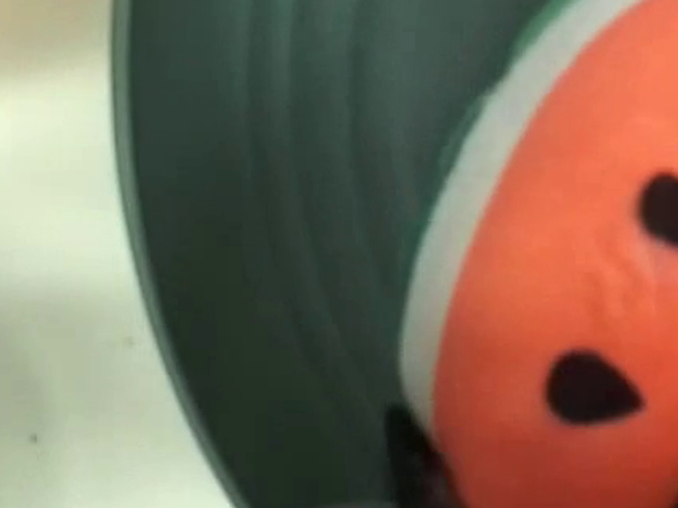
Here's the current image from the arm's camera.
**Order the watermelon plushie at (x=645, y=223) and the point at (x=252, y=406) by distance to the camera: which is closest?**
watermelon plushie at (x=645, y=223)

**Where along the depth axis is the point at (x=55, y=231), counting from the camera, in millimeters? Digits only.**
208

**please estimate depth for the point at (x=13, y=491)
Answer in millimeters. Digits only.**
218

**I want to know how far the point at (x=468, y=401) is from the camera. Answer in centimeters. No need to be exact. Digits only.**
14

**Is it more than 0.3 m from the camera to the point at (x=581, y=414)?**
no

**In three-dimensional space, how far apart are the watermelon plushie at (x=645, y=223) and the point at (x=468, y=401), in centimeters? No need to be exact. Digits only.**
3

